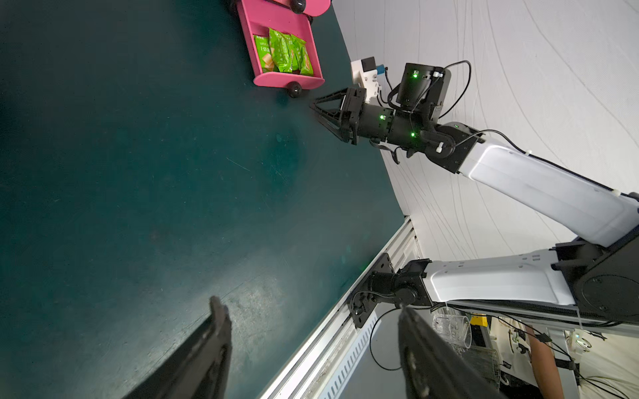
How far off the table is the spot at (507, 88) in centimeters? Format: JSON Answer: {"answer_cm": 31.4}
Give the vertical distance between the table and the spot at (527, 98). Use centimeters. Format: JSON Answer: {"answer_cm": 34.0}
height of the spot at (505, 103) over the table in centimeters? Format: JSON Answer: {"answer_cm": 30.3}
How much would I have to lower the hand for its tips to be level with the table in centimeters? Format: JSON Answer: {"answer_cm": 26.1}
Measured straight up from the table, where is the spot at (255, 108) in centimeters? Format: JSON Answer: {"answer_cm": 0.0}
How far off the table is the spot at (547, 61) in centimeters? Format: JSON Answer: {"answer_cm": 38.1}
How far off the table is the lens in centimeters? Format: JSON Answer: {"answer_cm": 33.8}
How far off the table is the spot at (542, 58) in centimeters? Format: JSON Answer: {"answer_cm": 37.5}
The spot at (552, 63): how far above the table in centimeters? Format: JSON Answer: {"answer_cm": 38.7}
